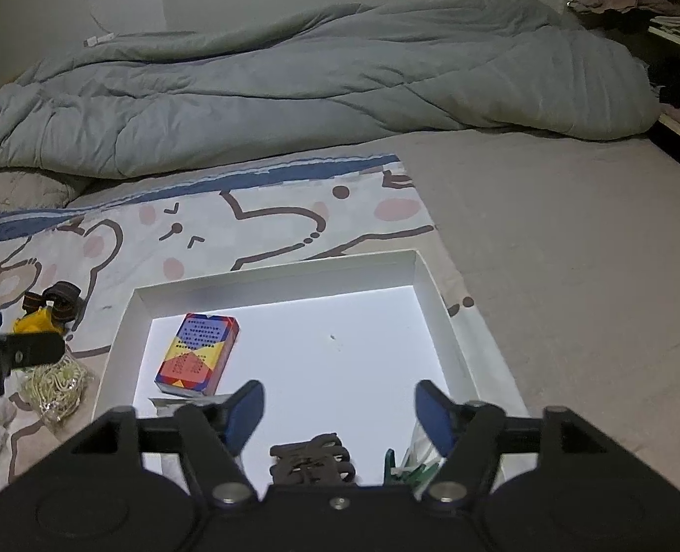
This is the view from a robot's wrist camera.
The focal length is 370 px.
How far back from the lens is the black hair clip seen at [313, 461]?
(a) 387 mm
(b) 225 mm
b
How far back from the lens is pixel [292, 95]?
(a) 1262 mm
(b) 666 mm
b
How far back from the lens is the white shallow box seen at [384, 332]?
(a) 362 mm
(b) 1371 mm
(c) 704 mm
a
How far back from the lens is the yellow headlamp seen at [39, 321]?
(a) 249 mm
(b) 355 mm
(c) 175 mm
b
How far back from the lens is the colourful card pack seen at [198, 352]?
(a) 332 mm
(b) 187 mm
a
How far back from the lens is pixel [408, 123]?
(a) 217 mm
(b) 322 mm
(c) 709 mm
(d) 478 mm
c
